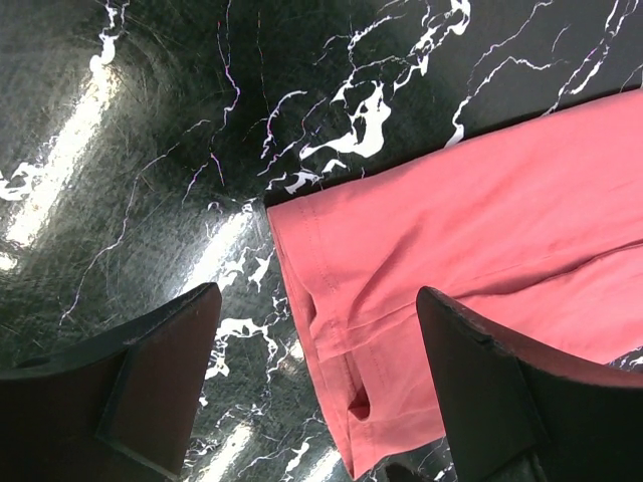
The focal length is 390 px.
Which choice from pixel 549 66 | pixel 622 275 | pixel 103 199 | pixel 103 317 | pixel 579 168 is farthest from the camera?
pixel 622 275

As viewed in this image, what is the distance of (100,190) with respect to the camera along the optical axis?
0.185 m

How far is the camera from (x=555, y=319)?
31.9 centimetres

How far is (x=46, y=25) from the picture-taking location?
156 millimetres

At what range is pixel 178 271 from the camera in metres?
0.212

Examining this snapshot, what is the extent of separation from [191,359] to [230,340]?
124 millimetres

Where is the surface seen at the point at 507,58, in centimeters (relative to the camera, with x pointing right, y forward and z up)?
(10.8, 22.7, 10.9)

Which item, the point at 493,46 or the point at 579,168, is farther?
the point at 579,168

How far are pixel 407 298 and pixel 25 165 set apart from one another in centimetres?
21.9

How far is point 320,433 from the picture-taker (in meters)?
0.293

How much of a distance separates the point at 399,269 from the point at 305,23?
148 millimetres

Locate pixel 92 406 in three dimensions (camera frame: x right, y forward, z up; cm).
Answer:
(-4.1, 6.9, -2.9)

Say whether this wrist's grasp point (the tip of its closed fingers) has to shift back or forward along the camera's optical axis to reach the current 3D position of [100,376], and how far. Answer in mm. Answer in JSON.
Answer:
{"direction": "back", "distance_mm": 78}

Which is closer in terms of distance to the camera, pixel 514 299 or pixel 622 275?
pixel 514 299

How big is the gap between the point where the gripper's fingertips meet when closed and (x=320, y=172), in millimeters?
90

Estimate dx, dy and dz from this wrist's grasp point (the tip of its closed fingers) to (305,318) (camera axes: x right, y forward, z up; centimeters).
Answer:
(-0.9, 9.2, -2.6)

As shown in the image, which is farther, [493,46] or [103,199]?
[493,46]

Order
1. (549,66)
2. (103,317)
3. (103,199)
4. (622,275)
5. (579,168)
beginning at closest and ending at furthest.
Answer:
(103,199) → (103,317) → (549,66) → (579,168) → (622,275)

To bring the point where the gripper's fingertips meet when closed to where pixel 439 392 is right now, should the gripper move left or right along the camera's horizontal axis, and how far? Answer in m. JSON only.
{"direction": "right", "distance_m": 0.039}

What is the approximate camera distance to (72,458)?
0.067 metres

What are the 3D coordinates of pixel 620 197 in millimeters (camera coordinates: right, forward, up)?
(226, 294, 36)

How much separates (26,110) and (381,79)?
16.6cm

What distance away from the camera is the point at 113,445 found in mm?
75

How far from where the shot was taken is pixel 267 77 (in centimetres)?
19.0

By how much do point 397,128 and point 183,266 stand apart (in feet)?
0.464

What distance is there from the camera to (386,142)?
0.222m

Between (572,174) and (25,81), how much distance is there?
317mm
